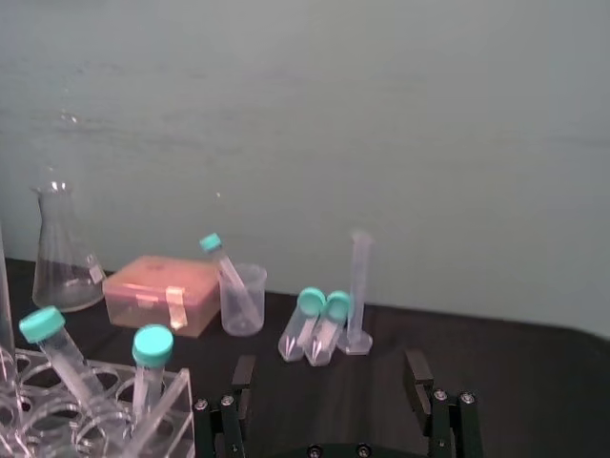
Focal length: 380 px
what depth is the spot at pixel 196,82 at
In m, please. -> 0.744m
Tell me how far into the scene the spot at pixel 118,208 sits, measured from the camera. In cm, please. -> 86.9cm
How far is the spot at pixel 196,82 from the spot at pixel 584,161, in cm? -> 72.4cm
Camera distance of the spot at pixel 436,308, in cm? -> 76.9cm
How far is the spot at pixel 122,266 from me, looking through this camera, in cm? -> 92.1cm
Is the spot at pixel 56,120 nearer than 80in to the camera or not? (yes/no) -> Yes
